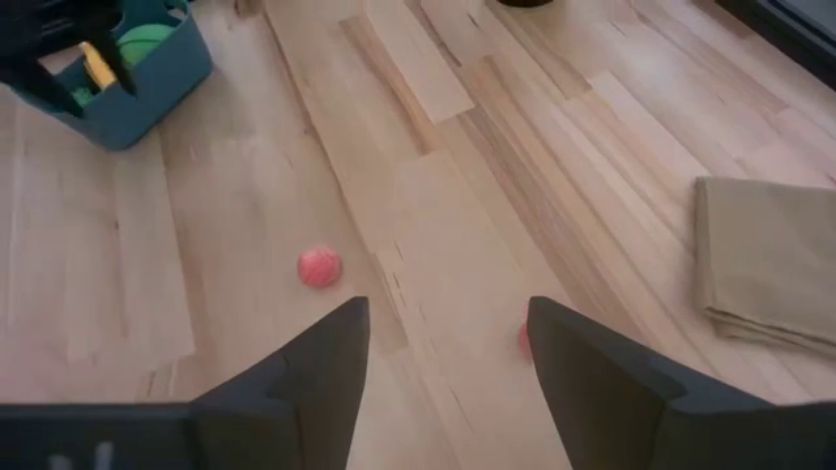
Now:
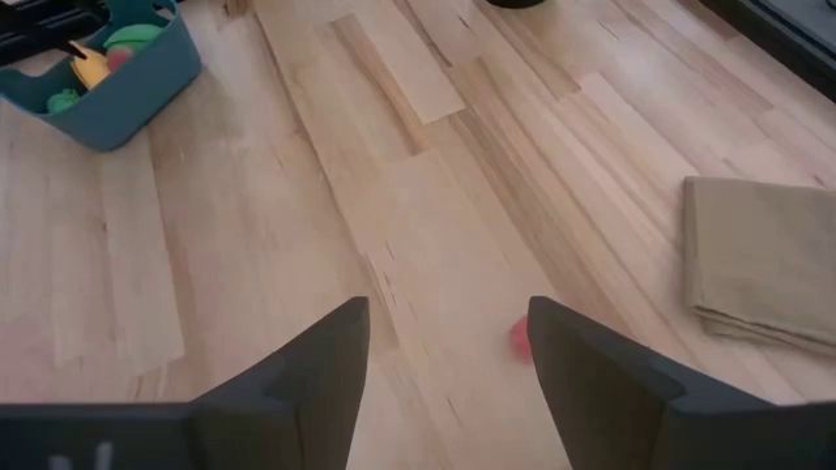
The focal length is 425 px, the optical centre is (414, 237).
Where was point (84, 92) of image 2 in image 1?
[97, 91]
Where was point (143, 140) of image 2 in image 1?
[154, 139]
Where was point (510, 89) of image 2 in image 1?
[519, 89]
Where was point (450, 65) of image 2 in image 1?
[459, 65]
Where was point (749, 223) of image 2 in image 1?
[761, 225]
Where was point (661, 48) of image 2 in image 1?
[673, 48]
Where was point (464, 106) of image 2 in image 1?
[473, 105]
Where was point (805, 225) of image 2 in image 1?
[819, 227]
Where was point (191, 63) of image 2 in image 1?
[201, 63]
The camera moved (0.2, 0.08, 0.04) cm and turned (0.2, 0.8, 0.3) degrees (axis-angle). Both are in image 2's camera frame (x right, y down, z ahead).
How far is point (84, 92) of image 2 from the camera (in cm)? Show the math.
Match in image 1: (97, 91)
Lens distortion: small
With the camera's turn undone = (97, 91) rotated by (-0.2, -0.8, -0.3) degrees = (87, 93)
Shift in x = 87 − 84 = 3 px, too small to triangulate
Estimated depth ≈ 40.8 cm
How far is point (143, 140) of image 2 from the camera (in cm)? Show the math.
Match in image 1: (154, 139)
Lens distortion: small
With the camera's turn undone = (154, 139) rotated by (-0.2, -0.8, -0.3) degrees = (145, 141)
Shift in x = 145 − 143 = 2 px, too small to triangulate
Estimated depth ≈ 39.2 cm
